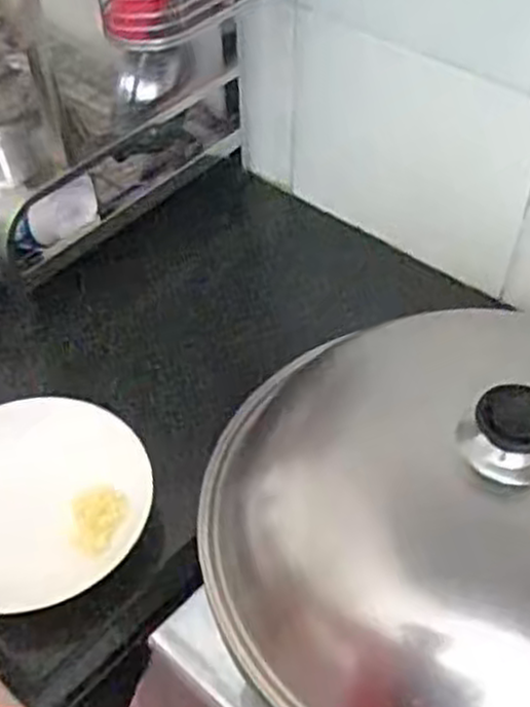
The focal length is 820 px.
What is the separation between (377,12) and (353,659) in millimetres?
528

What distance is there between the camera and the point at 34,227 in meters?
0.723

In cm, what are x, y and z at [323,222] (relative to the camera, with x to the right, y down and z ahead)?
(6.0, -13.3, 85.6)

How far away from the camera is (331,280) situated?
843 millimetres

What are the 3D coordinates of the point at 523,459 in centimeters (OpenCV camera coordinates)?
(16.2, 6.8, 51.2)

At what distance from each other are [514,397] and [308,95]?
40.1cm

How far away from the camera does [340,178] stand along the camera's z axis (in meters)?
0.860

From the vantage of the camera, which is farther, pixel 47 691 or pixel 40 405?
pixel 40 405

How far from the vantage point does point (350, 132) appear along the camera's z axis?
2.686 ft

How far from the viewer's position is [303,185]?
0.864 metres

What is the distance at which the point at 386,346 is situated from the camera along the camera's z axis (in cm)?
62.3

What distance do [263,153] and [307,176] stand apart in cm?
5.2

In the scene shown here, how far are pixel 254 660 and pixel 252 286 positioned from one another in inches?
16.06

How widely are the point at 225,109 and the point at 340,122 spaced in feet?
0.371

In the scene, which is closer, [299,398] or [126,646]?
[126,646]

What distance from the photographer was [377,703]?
0.522 metres

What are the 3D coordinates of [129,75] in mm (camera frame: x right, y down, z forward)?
(-121, -246, 743)

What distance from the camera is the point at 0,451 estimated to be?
62.2 cm

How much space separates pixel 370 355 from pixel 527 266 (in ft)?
0.619

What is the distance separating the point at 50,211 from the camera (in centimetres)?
72.0
